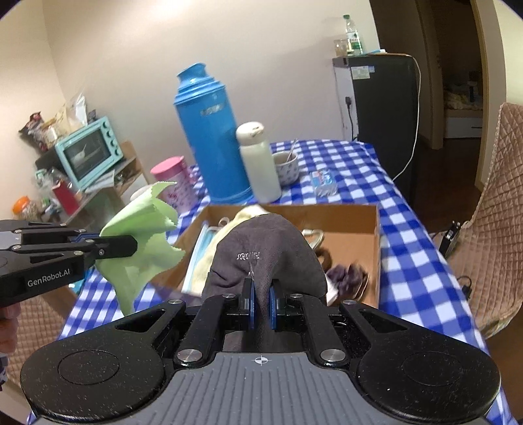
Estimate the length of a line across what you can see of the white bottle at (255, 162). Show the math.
Actual size ≈ 6.5 cm
Edge pixels: (244, 166), (272, 158)
Size in pixels = sqrt((272 - 244)^2 + (166 - 158)^2) = 29 px
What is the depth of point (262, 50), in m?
0.96
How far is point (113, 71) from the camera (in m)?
1.00
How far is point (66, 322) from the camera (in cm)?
40.7
